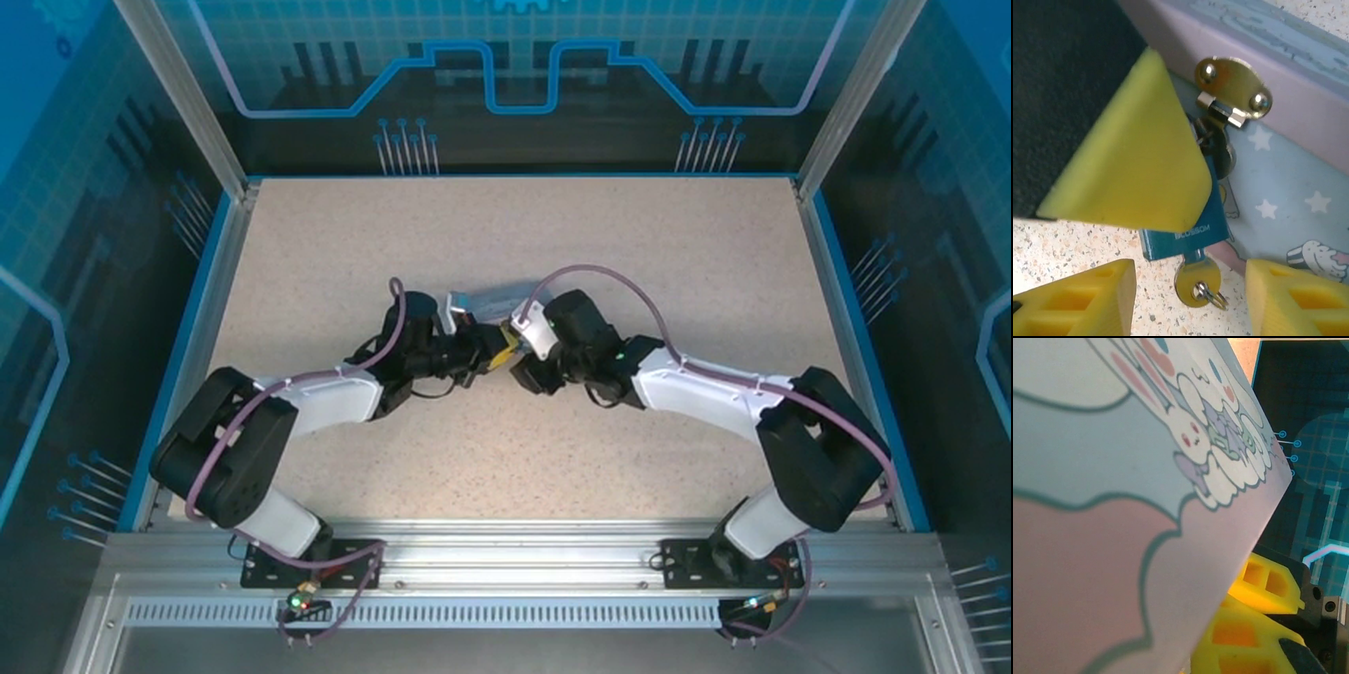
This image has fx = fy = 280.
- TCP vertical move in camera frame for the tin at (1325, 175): up
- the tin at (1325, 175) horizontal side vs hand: right
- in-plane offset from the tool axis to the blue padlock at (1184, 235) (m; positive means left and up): [+0.00, +0.03]
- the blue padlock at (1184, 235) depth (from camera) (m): 0.07
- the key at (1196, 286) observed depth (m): 0.08
